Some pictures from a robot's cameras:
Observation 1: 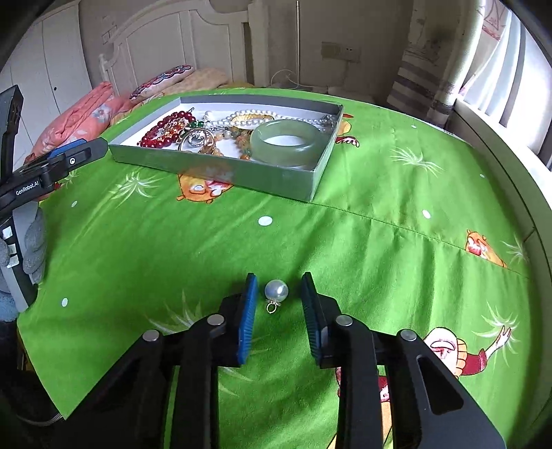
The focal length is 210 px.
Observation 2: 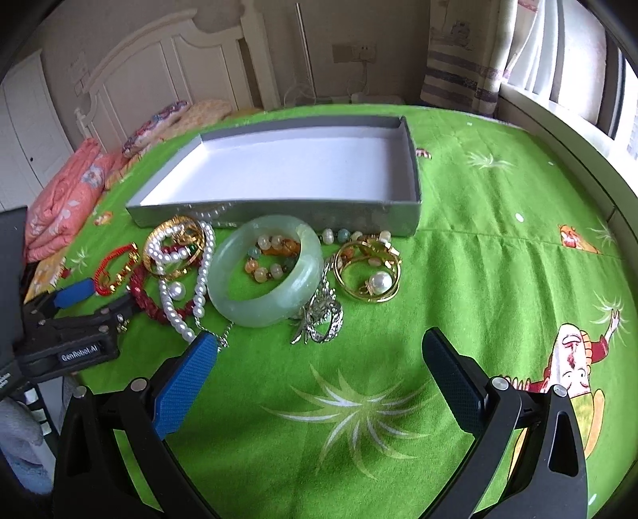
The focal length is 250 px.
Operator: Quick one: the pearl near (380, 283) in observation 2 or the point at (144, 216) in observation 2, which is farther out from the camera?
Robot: point at (144, 216) in observation 2
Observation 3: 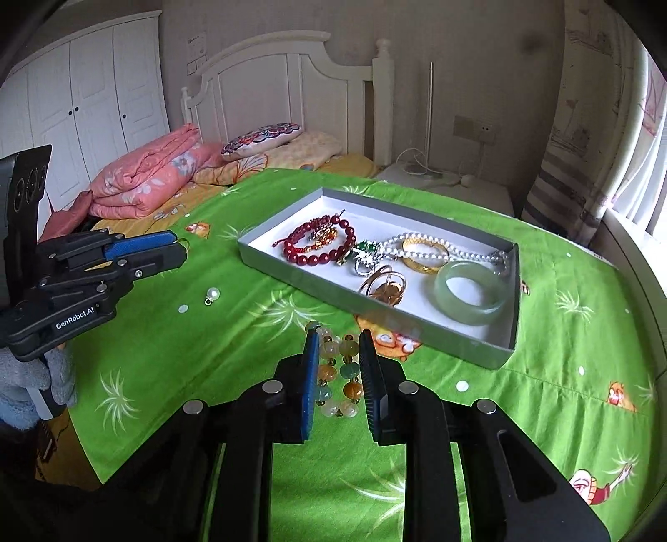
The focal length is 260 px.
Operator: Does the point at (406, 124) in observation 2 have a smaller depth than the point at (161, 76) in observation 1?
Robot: yes
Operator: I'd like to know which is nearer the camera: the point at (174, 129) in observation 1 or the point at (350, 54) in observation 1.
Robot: point at (174, 129) in observation 1
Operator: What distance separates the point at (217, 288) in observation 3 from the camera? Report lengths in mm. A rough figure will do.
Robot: 269
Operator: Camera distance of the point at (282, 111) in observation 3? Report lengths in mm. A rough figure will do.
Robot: 1126
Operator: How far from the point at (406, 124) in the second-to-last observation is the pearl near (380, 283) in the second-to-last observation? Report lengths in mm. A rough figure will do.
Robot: 191
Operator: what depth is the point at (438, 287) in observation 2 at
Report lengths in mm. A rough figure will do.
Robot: 143
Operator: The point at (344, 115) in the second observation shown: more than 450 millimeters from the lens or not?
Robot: no
